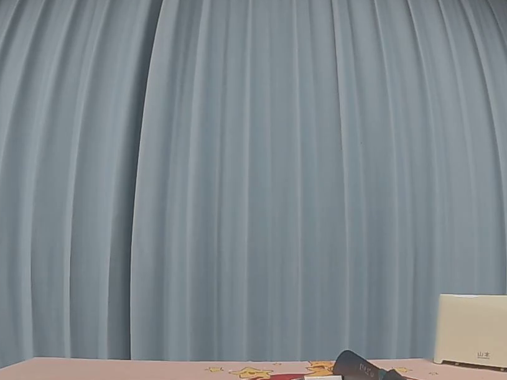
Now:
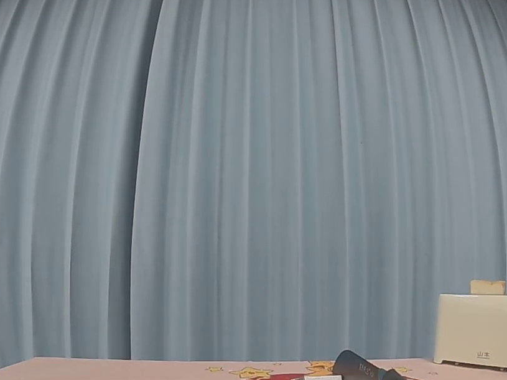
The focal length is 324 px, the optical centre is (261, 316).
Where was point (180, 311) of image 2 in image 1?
[179, 311]
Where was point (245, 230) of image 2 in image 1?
[245, 230]
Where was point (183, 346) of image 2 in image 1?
[183, 346]
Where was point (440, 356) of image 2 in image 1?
[440, 356]
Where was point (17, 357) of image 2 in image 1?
[16, 357]
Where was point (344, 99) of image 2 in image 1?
[344, 99]
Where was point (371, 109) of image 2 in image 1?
[371, 109]
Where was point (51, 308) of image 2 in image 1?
[51, 308]
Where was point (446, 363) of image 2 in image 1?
[446, 363]
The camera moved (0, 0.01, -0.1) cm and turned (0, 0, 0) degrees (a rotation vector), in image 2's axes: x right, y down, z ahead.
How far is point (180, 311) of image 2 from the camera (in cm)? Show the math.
In image 1: (179, 311)
Lens distortion: small
With the camera's turn undone = (179, 311) rotated by (0, 0, 0) degrees = (179, 311)
Shift in x = 179 − 180 = -1 px, too small to triangulate
Depth ≈ 118.8 cm
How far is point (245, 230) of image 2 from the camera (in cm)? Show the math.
In image 1: (245, 230)
Lens distortion: small
With the camera's turn undone = (245, 230) rotated by (0, 0, 0) degrees = (245, 230)
Shift in x = 245 − 245 = 0 px, too small to triangulate
Depth ≈ 116.7 cm
